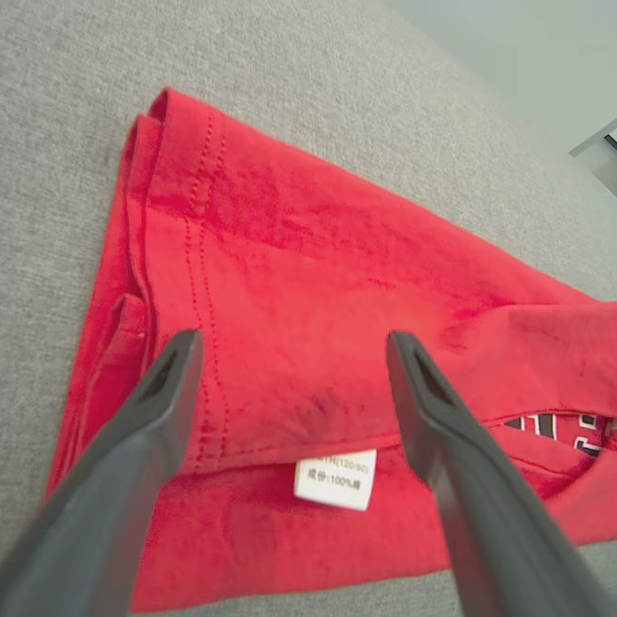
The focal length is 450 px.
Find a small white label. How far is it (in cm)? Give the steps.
Location: (335, 477)
Edge pixels: (335, 455), (335, 505)
Apparent size = 505 − 455 = 50 px
Actual size ≈ 1.4 cm
Depth = focal length × actual size / apparent size = 450 × 1.4 / 50 = 12.6 cm
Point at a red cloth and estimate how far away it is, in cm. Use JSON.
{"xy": [268, 252], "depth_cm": 14.4}
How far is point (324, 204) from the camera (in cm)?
15.0
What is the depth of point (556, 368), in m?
0.211
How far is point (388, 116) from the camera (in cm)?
23.2
